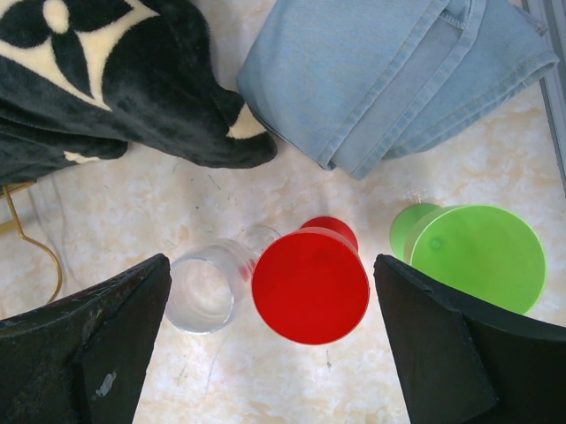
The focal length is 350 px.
Using depth, how far is the spot at (147, 330) from the spot at (198, 388)? Report lengths in millimetres. Around 380mm.
Please tell me whether the spot at (147, 330) or the spot at (318, 341) is farther from the camera. The spot at (318, 341), it's more distant.
Is the spot at (384, 15) less than 610mm from the camera? Yes or no? Yes.
Tell which is farther away: the spot at (192, 304) or the spot at (363, 397). The spot at (363, 397) is more distant.
Estimate depth: the spot at (198, 388). Report lengths in millimetres. I'd estimate 448mm.
what is distance of the spot at (508, 143) to the camera
Report lengths in millimetres. It's 363mm away.
